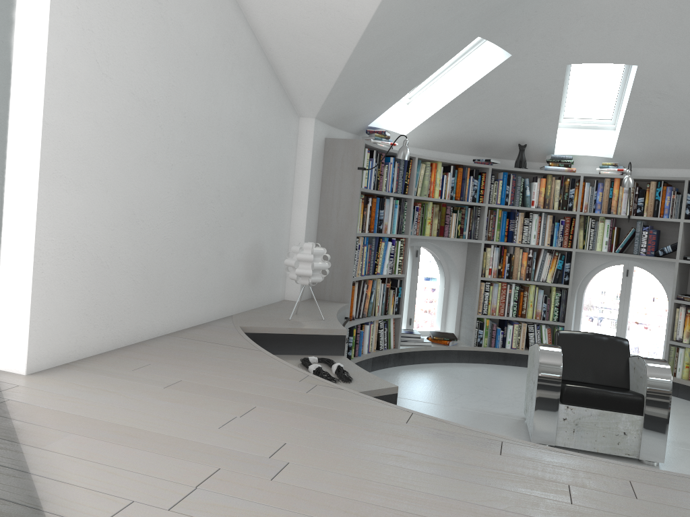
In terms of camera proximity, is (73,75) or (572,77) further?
(572,77)

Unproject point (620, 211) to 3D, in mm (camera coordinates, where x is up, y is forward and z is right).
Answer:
(289, 5972, 2752)

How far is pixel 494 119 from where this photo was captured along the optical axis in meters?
5.90

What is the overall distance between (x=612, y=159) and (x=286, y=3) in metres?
4.10

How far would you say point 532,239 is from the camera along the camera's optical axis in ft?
20.5

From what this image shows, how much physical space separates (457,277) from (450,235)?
61 centimetres

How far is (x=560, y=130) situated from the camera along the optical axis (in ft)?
20.7

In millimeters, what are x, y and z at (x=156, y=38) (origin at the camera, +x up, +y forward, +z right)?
(997, 2938, -926)

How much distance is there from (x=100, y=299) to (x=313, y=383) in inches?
41.5

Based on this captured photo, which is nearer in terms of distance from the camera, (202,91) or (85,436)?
(85,436)

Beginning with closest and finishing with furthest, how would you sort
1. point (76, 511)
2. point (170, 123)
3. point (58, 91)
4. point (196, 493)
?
point (76, 511) < point (196, 493) < point (58, 91) < point (170, 123)

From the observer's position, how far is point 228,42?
3.60 m

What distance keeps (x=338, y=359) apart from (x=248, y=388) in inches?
54.2

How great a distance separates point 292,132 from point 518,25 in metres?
2.00

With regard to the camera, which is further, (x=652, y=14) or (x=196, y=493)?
(x=652, y=14)

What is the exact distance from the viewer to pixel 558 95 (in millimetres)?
5599

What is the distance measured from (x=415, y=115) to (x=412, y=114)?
0.04m

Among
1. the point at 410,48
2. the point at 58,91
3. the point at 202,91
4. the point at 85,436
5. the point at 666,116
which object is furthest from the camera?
the point at 666,116

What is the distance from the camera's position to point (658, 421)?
380 cm

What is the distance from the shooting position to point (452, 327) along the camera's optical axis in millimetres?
6542

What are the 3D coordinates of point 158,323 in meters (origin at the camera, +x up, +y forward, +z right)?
(-0.44, 3.20, -1.00)

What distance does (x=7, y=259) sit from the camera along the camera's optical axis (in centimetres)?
238

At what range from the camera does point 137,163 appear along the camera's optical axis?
2891 mm
